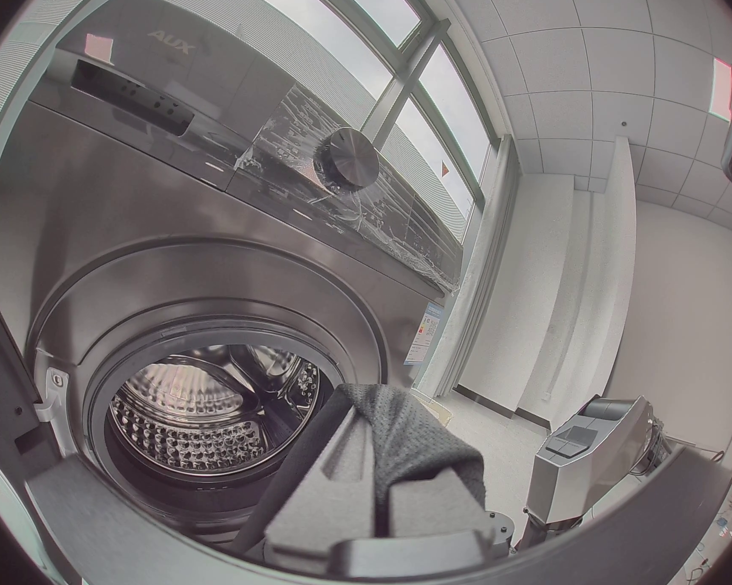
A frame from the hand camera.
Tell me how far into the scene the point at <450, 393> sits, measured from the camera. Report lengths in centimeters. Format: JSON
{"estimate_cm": 215}
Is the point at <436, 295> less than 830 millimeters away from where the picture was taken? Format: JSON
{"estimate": true}
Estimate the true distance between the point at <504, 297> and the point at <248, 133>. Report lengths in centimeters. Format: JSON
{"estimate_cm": 254}
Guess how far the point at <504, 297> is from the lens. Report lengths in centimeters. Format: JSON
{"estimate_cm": 212}
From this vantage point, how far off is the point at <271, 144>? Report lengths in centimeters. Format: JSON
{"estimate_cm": 14}
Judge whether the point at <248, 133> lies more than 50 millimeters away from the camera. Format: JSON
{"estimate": true}
